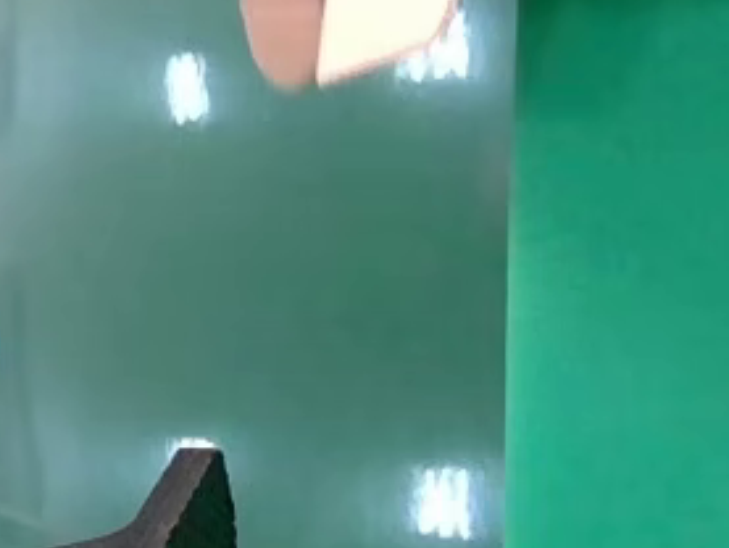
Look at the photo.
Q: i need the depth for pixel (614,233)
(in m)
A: 0.404
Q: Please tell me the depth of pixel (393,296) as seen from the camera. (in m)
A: 0.586
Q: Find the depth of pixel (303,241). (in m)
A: 0.648
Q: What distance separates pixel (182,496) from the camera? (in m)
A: 0.145
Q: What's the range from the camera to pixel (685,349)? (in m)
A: 0.381
